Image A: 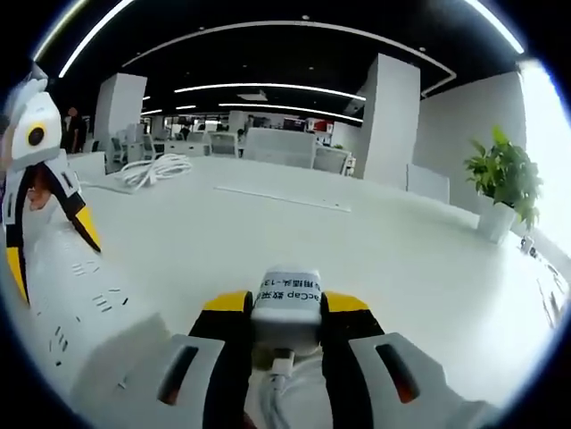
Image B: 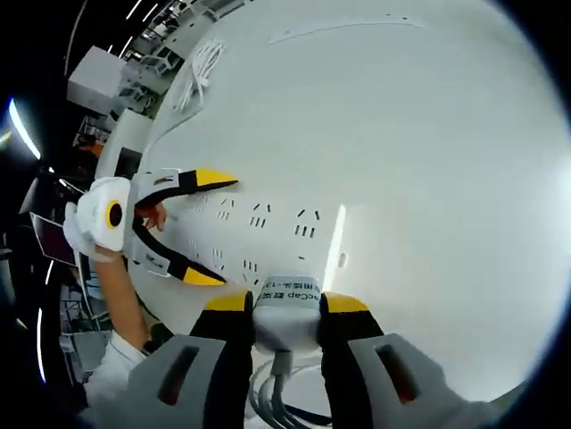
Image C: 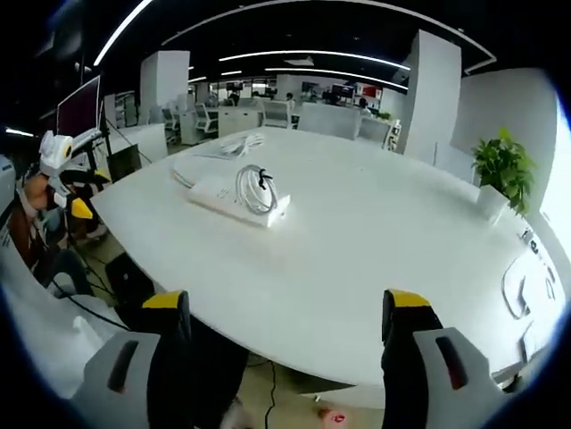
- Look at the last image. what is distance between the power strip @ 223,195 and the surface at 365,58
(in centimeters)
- My estimate is 537.9 centimeters.
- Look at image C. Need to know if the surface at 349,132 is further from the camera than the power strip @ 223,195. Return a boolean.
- True
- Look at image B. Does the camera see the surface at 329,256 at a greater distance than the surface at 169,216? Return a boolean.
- False
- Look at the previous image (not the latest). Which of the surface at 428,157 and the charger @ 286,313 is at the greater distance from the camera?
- The surface at 428,157, it's more distant.
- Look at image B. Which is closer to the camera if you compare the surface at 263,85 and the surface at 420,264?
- The surface at 420,264, I think.
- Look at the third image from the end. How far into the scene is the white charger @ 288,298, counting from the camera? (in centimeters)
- The camera is 9.1 centimeters from the white charger @ 288,298.
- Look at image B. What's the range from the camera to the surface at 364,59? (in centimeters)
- Maybe 16.8 centimeters.
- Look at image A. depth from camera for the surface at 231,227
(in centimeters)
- That's 23.1 centimeters.
